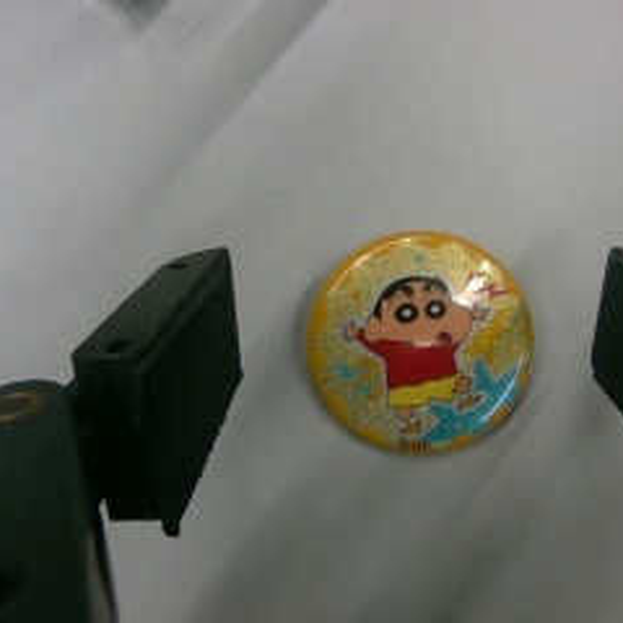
Q1. How far should the jaws open to grab the round gold cartoon badge (centimeters)? A rough figure will do. Answer in JSON.
A1. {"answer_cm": 4}

Q2. Estimate the camera's range to the round gold cartoon badge. (in centimeters) A rough figure will do. Answer in JSON.
A2. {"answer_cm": 11}

